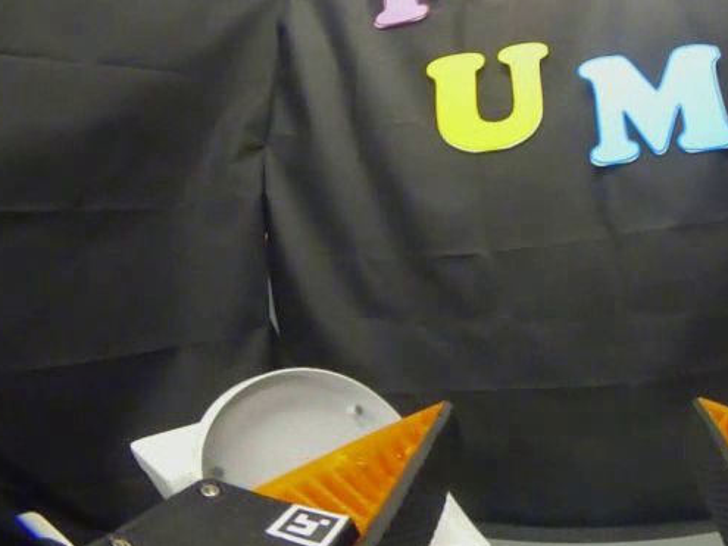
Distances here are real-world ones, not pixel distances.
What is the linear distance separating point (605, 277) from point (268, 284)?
0.909 meters

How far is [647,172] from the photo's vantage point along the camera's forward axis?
0.884m

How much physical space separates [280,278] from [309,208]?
0.780 ft

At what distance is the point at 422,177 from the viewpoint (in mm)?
1185

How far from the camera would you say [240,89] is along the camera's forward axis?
138.7cm

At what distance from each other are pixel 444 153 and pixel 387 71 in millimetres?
360

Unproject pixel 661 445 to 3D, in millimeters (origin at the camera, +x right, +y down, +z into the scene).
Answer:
(604, 475, 873)

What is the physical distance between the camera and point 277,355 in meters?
1.382

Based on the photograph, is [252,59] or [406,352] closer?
[406,352]

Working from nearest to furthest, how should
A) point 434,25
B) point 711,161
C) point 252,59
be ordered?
point 711,161 → point 434,25 → point 252,59

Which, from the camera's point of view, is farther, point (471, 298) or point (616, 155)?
point (471, 298)

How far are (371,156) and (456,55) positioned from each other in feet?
1.293

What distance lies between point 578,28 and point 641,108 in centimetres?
32.6

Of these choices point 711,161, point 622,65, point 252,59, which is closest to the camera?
point 711,161

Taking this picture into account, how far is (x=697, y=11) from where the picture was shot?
810mm

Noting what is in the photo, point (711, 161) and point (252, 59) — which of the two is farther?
point (252, 59)

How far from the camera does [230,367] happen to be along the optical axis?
1246 millimetres

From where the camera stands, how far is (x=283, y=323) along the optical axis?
4.501 feet

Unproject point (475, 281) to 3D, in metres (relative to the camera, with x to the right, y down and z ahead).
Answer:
(0.257, 0.024, 1.099)

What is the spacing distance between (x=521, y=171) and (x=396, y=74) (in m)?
0.514

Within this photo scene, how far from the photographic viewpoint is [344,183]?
1.286 m

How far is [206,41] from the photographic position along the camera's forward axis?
129.5 cm

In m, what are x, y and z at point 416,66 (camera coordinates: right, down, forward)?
(0.110, -0.650, 1.242)
